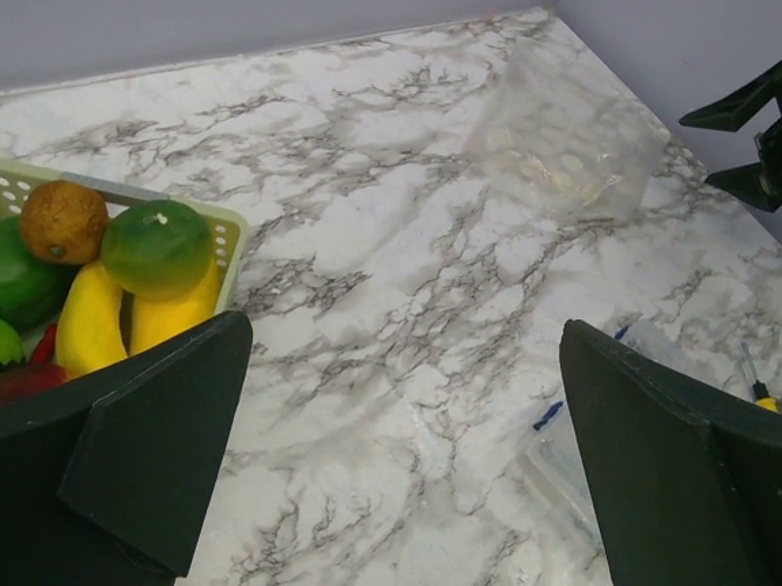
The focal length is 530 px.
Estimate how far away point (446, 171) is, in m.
0.628
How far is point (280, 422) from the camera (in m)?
0.428
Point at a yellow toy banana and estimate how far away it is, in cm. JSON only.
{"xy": [90, 347], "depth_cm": 35.2}
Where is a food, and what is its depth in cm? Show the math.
Location: (157, 246)
Edge pixels: (109, 224), (204, 272)
Size in pixels = √((204 − 109)² + (272 − 224)²) = 106 px
Actual size ≈ 7.1 cm
Distance from the camera = focal length × actual size ÷ size in pixels = 530 × 7.1 ÷ 106 = 35.5 cm
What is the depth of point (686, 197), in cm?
72.8
